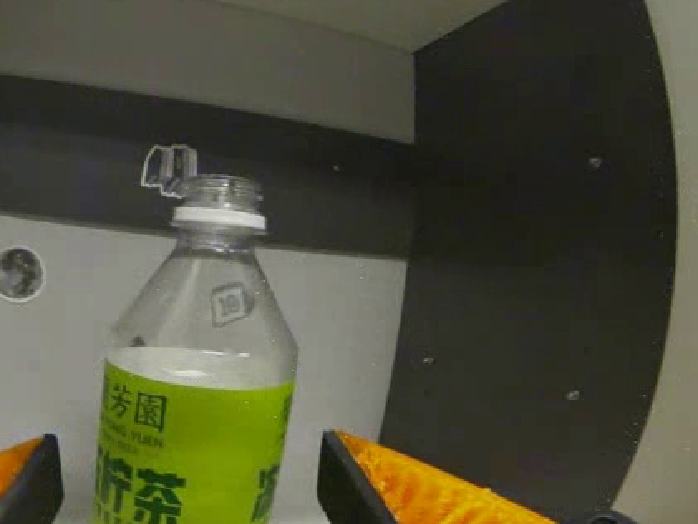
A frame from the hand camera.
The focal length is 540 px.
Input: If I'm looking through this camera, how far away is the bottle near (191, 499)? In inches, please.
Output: 5.2 inches.
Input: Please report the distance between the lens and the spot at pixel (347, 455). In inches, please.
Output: 5.8 inches.
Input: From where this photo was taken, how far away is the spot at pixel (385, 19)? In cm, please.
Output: 41.1 centimeters.
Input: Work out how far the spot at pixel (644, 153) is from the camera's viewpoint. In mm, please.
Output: 267 millimeters.
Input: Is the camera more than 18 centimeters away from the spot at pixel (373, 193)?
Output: Yes.
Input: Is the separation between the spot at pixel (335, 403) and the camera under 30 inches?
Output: Yes.
